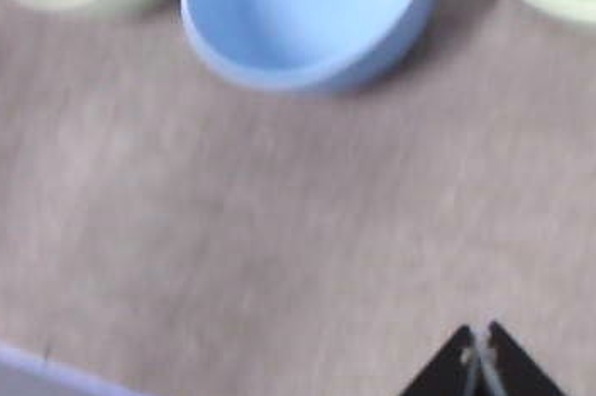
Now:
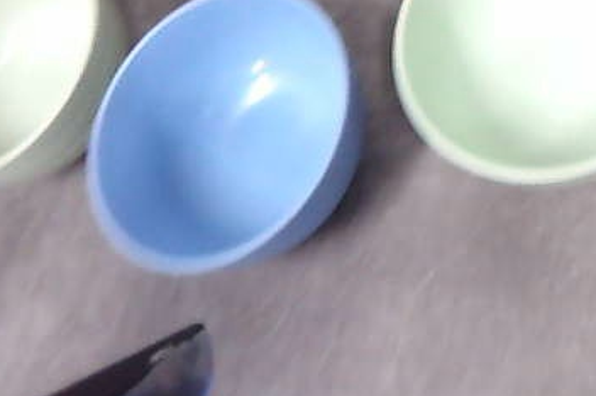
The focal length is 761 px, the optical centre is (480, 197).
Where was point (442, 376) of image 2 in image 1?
[498, 206]
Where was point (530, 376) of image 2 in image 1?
[581, 208]
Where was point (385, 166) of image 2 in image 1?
[456, 21]
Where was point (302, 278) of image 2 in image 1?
[370, 116]
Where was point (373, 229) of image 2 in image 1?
[441, 76]
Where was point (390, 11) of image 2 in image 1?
out of view
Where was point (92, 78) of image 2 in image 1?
out of view
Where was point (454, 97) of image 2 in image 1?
out of view
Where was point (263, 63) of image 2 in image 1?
out of view
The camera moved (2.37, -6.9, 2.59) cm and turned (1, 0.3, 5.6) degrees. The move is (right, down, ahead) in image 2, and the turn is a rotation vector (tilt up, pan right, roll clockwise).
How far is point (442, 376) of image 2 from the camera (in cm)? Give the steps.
In image 1: (498, 206)
Lens distortion: small
With the camera's turn undone = (498, 206) rotated by (-1, -0.3, -5.6) degrees = (495, 218)
Shift in y = 218 - 376 = -158 px
Pixels from centre = 218 - 197 = 21 px
Depth = (focal length * move down - pixels from centre * move ahead) / shift = (761 * (-6.9) - 21 * 2.59) / (-158) = (-5250.9 - 54.39) / (-158) = -5305.29 / (-158) = 33.6 cm
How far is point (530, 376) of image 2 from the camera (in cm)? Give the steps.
In image 1: (581, 208)
Lens distortion: small
With the camera's turn undone = (581, 208) rotated by (-1, -0.3, -5.6) degrees = (578, 212)
Shift in y = 212 - 376 = -164 px
Pixels from centre = 212 - 197 = 15 px
Depth = (focal length * move down - pixels from centre * move ahead) / shift = (761 * (-6.9) - 15 * 2.59) / (-164) = (-5250.9 - 38.85) / (-164) = -5289.75 / (-164) = 32.3 cm
